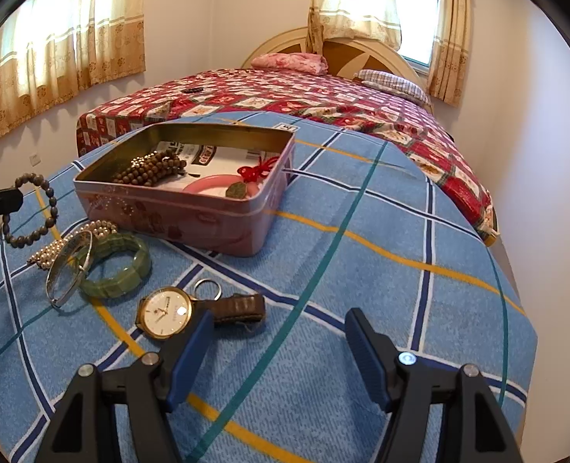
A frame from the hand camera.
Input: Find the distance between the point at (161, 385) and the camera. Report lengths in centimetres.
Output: 5.7 centimetres
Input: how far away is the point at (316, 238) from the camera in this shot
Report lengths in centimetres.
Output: 18.7 centimetres
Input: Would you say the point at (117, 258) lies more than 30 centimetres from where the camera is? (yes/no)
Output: no
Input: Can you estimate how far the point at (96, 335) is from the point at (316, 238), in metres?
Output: 0.178 metres
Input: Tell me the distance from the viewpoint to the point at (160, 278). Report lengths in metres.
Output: 0.148 metres
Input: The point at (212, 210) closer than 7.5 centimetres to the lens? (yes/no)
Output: no
